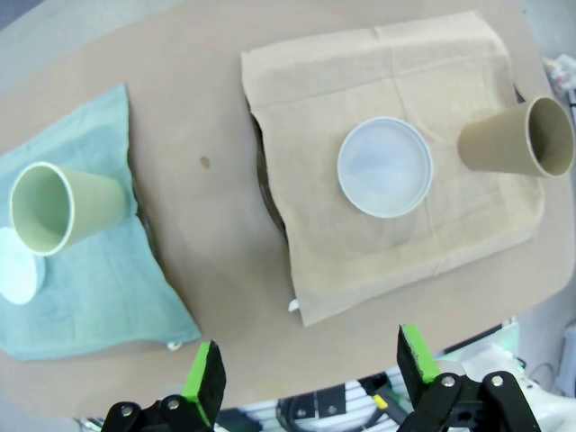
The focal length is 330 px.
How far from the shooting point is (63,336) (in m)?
0.369

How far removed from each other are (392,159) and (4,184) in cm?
52.6

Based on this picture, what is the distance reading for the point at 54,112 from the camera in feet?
1.132

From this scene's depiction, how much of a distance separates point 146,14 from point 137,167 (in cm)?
21.7

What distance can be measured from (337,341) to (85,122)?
461mm

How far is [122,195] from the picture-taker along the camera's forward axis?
0.362 m

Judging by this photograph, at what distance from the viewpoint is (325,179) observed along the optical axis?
39.2cm

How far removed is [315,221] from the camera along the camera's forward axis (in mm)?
393

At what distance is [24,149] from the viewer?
0.331 metres

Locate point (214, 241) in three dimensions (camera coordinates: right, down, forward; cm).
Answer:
(-8.8, 2.4, 41.0)

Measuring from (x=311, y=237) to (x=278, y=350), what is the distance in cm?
17.7

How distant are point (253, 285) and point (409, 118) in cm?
30.0

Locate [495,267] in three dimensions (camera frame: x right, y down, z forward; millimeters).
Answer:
(327, 69, 429)

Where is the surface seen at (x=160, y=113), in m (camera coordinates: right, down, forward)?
(-0.157, -0.139, 0.380)

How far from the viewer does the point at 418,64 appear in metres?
0.382

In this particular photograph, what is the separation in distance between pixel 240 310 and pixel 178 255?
111 mm

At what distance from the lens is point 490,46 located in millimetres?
366

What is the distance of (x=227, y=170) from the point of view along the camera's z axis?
0.402 m
